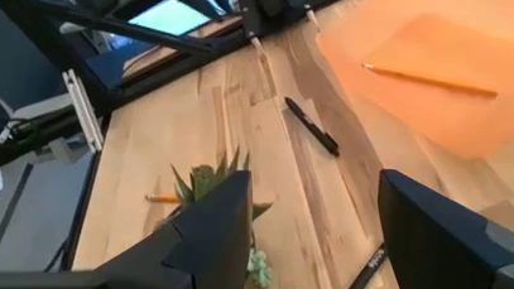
Would pulling the pencil at (457,86) toward the pen at (322,135) mean dragging it to the left in the image? Yes
Suppose the robot spins its wrist half a turn around the camera's viewing axis. Would the pencil at (457,86) then appear left or right of the pen at (322,135)? Left
